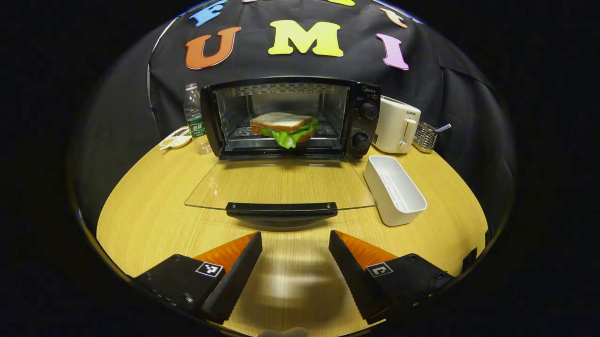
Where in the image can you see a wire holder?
(425, 137)

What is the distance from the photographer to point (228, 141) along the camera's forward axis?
308mm

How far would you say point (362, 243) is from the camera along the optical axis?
0.11 meters

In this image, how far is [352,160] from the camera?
321 millimetres

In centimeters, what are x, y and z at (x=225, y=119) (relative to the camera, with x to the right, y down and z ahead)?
(-15.8, -13.2, 27.8)

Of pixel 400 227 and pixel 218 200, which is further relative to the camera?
pixel 218 200

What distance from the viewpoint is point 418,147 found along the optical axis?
1.181ft

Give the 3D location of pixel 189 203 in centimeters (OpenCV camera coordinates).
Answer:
(-19.7, 6.3, 21.2)

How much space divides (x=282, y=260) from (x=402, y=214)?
167 millimetres

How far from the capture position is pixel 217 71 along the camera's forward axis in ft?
1.43

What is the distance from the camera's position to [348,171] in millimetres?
291

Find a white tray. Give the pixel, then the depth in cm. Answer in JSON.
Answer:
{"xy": [394, 189], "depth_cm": 22.6}

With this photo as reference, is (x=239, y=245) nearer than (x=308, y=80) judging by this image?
Yes

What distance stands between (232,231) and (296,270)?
10.5cm

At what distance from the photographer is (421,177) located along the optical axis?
0.27 metres

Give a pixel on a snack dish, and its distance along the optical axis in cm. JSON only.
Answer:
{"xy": [174, 139], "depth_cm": 38.9}

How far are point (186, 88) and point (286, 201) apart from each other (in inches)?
14.60

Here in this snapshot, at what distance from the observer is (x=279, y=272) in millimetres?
137

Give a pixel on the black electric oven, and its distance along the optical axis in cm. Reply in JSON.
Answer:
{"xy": [361, 117], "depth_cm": 23.7}

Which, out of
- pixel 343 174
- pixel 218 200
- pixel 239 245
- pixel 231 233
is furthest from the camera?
pixel 343 174

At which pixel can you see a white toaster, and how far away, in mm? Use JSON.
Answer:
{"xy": [397, 125], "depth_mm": 279}

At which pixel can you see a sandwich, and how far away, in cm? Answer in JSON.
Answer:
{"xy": [283, 128], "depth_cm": 26.6}

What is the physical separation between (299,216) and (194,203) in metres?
0.19
